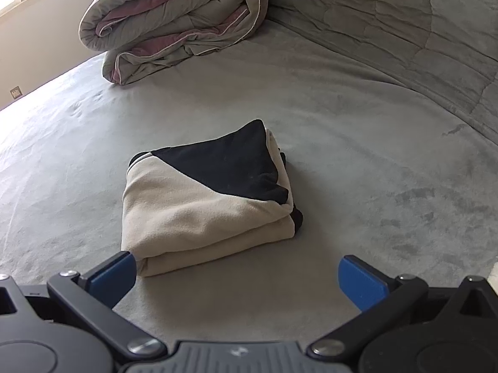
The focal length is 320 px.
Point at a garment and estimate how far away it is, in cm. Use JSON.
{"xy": [212, 199], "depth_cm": 33.8}
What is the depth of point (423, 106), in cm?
37.1
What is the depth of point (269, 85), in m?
0.537
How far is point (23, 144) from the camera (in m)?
0.702
